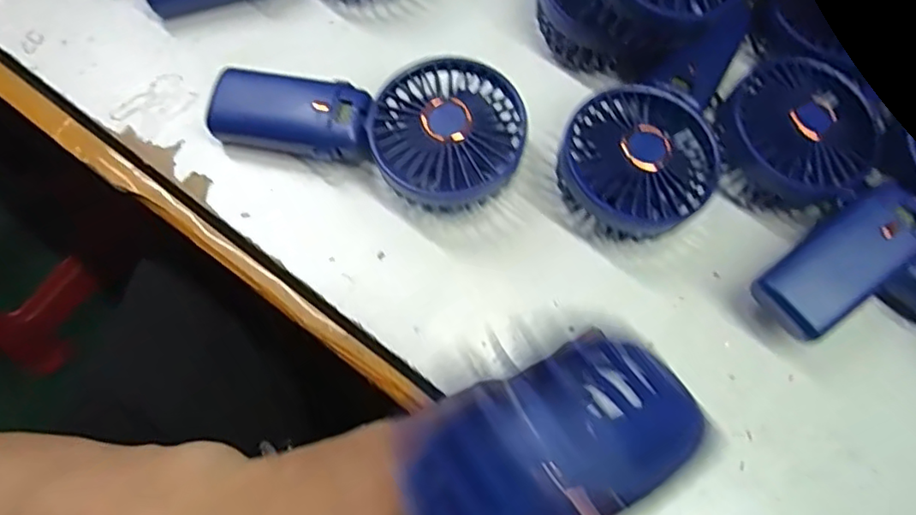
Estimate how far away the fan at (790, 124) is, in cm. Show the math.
Edge pixels: (716, 130), (882, 130)
True size ≈ 9.9 cm
Apparent size = 882 - 716 = 166 px
Focal length ≈ 600 px
Distance from the camera = focal length × true size / apparent size = 600 × 9.9 / 166 = 35.8 cm
